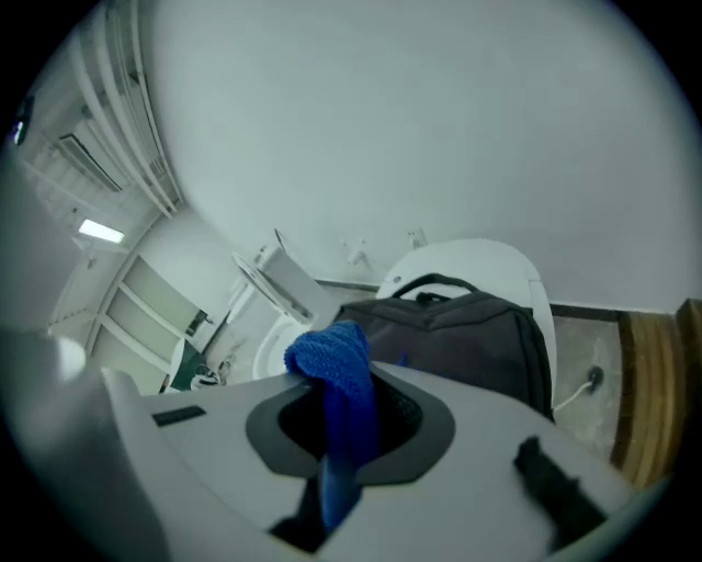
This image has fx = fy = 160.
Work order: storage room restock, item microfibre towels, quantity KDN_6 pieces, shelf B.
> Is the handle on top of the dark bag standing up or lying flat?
Standing up
> Please report how much more distance separates the camera from pixel column 287, row 246 than from pixel column 448, row 222. Use m. Roughly is fine. Digits only.
0.88
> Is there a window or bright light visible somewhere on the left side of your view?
Yes, a bright light is visible on the left side.
> How far does pixel column 203, row 303 lie from the point of view of this shot, in m? Roughly is fine. Digits only.
2.98
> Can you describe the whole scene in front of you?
I'm looking through a round, wide-angle view at a room with a plain pale wall. A blue cloth is held in front of me, with a dark bag resting against a white rounded object behind it. On the left are white furniture or fixtures and a bright light, and on the right there is something brown and ridged.
> For my depth test, please say which of pixel column 282, row 204 and the blue cloth at column 332, row 360 is the farther object.
pixel column 282, row 204
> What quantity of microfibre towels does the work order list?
The work order lists KDN_6 pieces of microfibre towels.
